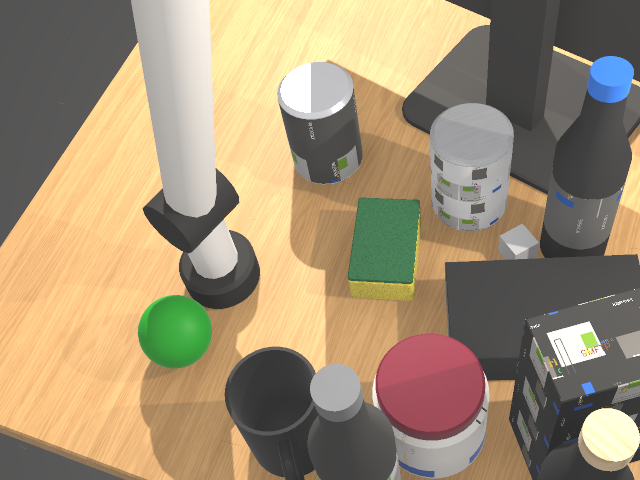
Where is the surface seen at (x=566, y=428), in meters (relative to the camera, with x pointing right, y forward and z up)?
(0.166, 0.553, -0.127)

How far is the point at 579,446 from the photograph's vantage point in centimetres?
46.1

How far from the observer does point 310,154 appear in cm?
81.7

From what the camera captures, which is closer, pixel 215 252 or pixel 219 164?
pixel 215 252

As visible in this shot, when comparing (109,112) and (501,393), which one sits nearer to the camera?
(501,393)

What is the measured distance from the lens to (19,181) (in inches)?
68.63

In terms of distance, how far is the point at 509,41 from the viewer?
2.541 feet

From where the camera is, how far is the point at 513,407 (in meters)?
0.662

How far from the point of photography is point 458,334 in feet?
2.280

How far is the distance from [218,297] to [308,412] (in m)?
0.193

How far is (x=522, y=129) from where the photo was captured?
2.798 ft

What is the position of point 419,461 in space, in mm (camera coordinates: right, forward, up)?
(78, 641, -173)

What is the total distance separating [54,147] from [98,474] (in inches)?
29.73

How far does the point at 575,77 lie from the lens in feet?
2.894

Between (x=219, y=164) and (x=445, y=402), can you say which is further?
(x=219, y=164)

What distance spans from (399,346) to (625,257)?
0.228 m

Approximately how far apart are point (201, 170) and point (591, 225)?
13.14 inches
